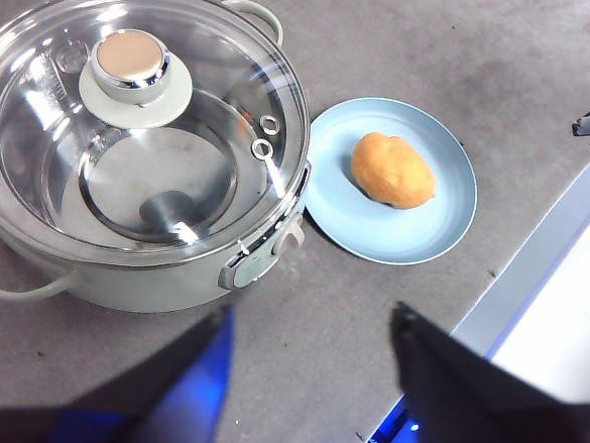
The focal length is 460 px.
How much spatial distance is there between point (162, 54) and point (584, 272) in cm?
48.3

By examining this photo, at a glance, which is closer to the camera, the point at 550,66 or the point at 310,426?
the point at 310,426

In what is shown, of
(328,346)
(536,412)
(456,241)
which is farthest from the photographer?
(456,241)

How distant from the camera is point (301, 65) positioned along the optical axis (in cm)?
55.6

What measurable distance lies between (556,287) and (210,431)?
48.6 centimetres

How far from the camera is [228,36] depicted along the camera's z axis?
391 mm

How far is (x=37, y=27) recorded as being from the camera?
0.36 metres

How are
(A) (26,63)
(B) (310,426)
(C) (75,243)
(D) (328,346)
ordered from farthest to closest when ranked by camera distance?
(D) (328,346), (B) (310,426), (A) (26,63), (C) (75,243)

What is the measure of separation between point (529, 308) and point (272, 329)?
27.2 centimetres

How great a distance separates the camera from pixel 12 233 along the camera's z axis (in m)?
0.30

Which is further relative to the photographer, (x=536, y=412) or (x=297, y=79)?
(x=297, y=79)

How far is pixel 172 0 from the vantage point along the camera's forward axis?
1.253 ft

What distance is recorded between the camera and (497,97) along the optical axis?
0.59 meters

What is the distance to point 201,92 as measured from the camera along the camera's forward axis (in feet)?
1.40

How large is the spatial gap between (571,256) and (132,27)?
501 mm

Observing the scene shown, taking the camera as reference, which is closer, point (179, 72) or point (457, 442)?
point (457, 442)

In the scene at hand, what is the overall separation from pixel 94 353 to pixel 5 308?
87mm

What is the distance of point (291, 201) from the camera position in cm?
34.9

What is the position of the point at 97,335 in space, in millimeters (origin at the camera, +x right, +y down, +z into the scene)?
(-173, 100, 409)

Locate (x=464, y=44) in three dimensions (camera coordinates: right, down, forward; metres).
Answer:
(0.229, -0.239, 0.616)

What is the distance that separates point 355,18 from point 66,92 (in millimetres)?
376

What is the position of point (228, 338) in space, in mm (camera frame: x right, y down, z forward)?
(-18, 32, 125)

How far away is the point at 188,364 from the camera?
0.314 feet
